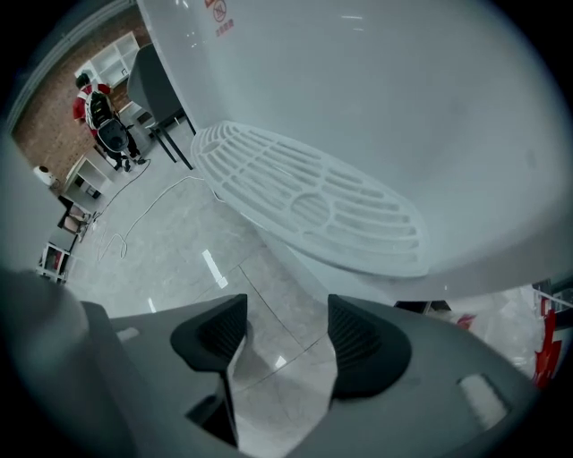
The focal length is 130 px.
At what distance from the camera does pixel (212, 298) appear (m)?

Pixel (212, 298) sits about 0.48 m away.

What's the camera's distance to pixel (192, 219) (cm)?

It's roughly 65 cm from the lens.

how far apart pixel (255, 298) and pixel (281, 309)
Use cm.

Roughly 11 cm.

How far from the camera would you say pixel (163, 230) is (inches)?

Looks like 25 in.

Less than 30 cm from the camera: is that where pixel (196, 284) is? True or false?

false

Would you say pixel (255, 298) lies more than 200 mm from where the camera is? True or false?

true

